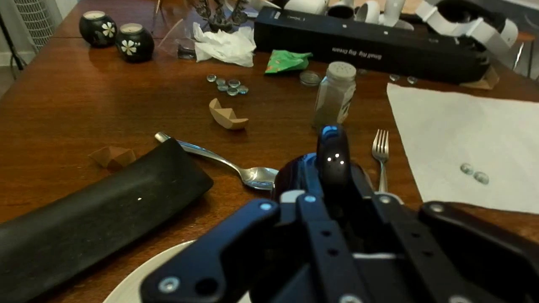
Which is closer to the camera if you compare the long black tray seen at (x=105, y=219) and the fork seen at (x=380, y=147)?
Options: the long black tray | the fork
the long black tray
Quick check: width of the long black box seen at (x=362, y=49)?
Options: 4 inches | 7 inches | 2 inches | 13 inches
4 inches
how long is the long black box seen at (x=362, y=49) actually, not in the image
Options: 10 inches | 19 inches | 6 inches
19 inches
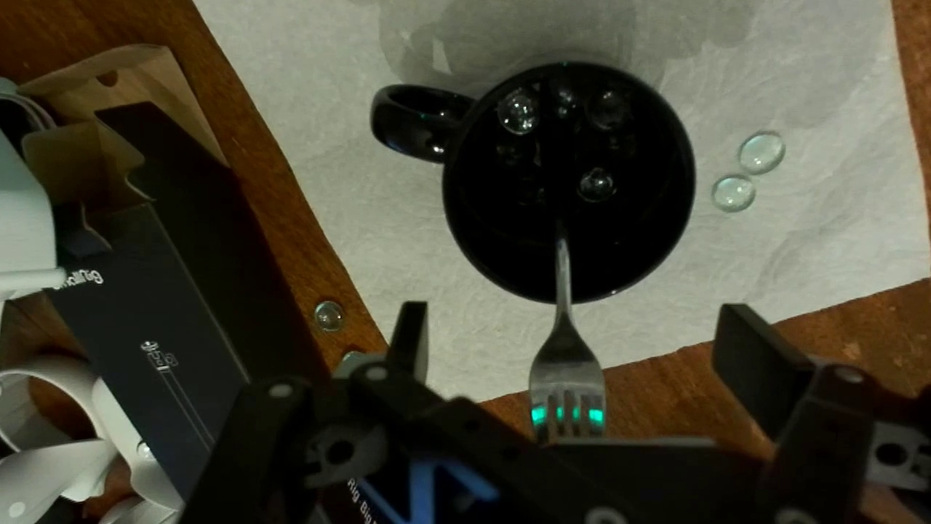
Which is closer to the camera if you compare the metal fork seen at (x=567, y=360) and the glossy black mug seen at (x=494, y=244)?
Options: the metal fork | the glossy black mug
the metal fork
Quick check: width of the glossy black mug seen at (x=494, y=244)?
Options: 3 inches | 2 inches
3 inches
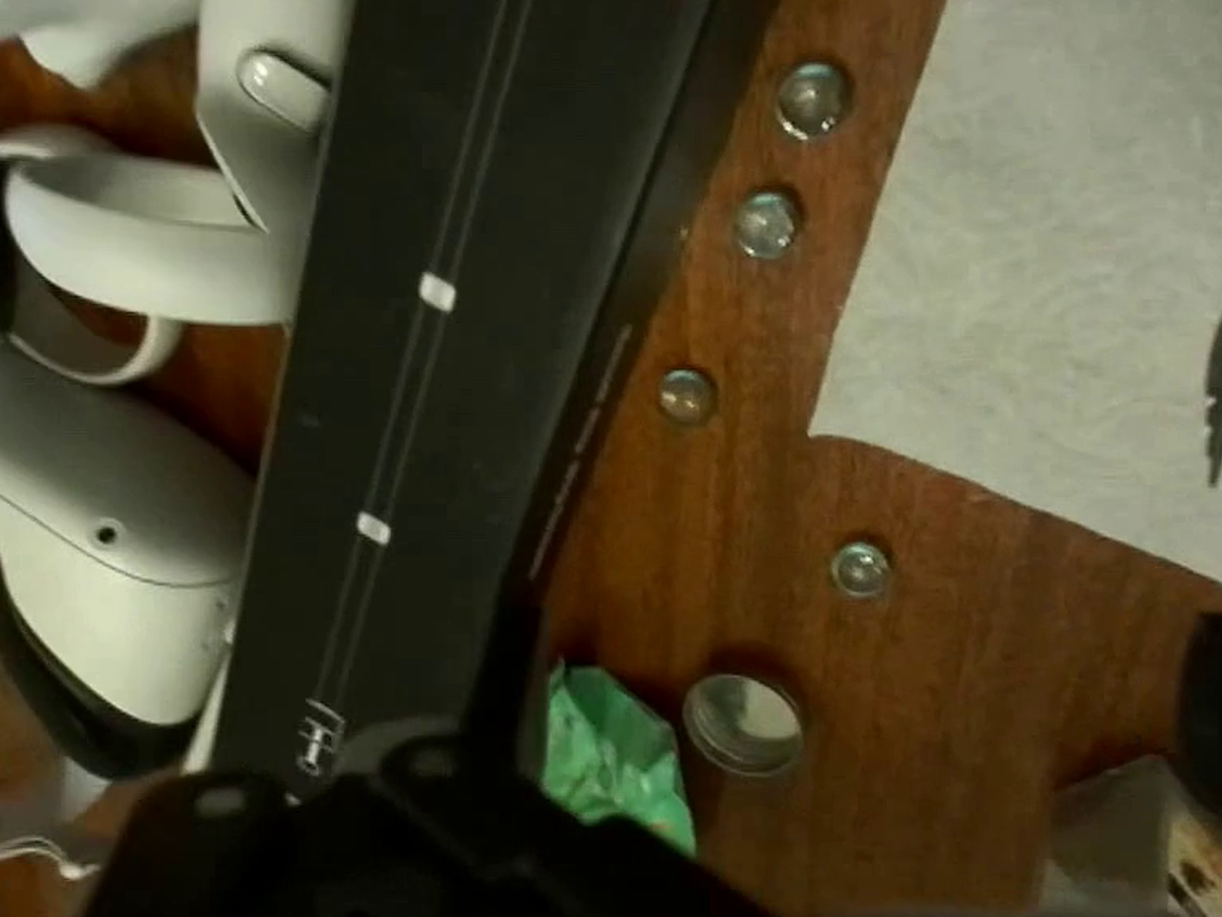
Which is closer to the camera if you compare the shallow round lid seen at (x=743, y=726) and the white controller seen at (x=163, y=266)?
Options: the white controller | the shallow round lid
the white controller
